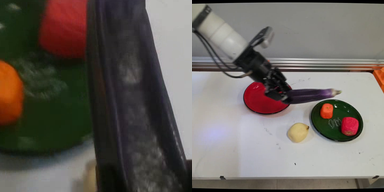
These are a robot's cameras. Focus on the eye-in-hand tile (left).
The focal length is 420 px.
The surface at 148,135 is it farther from camera than the surface at 79,161?
No
Pick the nearer of the surface at 186,81 and the eggplant near 128,100.
The eggplant near 128,100
Distance of the surface at 172,130 from the lens? Answer in millimeters.
177 millimetres
is the surface at 188,89 nearer to camera compared to the surface at 105,73
No
what's the real distance the eggplant near 128,100 to the surface at 172,130
Answer in millimeters.
22 millimetres
Camera distance of the surface at 170,47? Answer in millimeters.
524 millimetres
Roughly how far is the surface at 188,89 from the surface at 79,161 in the actual scene? Answer in millimeters.
158 millimetres
